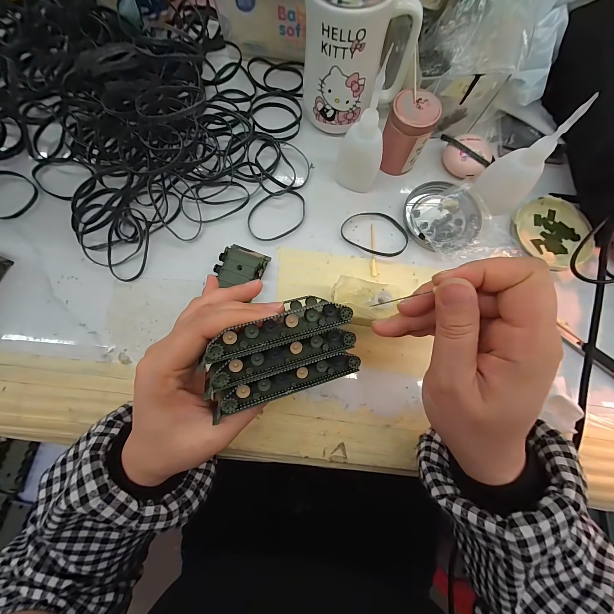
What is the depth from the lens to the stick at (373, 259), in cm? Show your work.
Edge pixels: (370, 224), (374, 277)
True size across the line of sight ≈ 5.5 cm
Size in the image = sqrt((374 - 370)^2 + (277 - 224)^2) = 53 px
Focal length ≈ 270 px
Distance from the camera = focal length * true size / size in the image = 270 * 5.5 / 53 = 28.0 cm
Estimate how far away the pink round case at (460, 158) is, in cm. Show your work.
Edge pixels: (441, 156), (493, 156)
True size across the line of sight ≈ 5.6 cm
Size in the image = 493 - 441 = 52 px
Distance from the camera = focal length * true size / size in the image = 270 * 5.6 / 52 = 29.1 cm
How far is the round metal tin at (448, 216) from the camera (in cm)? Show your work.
Edge pixels: (403, 216), (482, 216)
True size across the line of sight ≈ 8.3 cm
Size in the image = 482 - 403 = 79 px
Distance from the camera = focal length * true size / size in the image = 270 * 8.3 / 79 = 28.4 cm
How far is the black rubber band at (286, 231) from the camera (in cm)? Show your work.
Edge pixels: (248, 215), (305, 214)
True size across the line of sight ≈ 6.2 cm
Size in the image = sqrt((305 - 248)^2 + (215 - 214)^2) = 57 px
Distance from the camera = focal length * true size / size in the image = 270 * 6.2 / 57 = 29.4 cm
